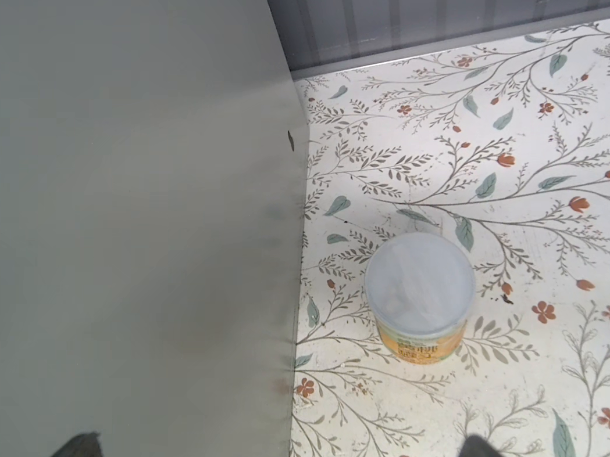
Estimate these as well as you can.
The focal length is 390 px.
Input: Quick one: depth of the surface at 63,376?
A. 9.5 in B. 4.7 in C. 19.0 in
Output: B.
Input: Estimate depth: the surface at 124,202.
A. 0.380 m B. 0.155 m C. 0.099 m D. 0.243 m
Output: B.
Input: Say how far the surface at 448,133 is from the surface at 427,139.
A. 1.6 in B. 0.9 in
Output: B.
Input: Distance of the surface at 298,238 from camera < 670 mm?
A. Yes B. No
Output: A.
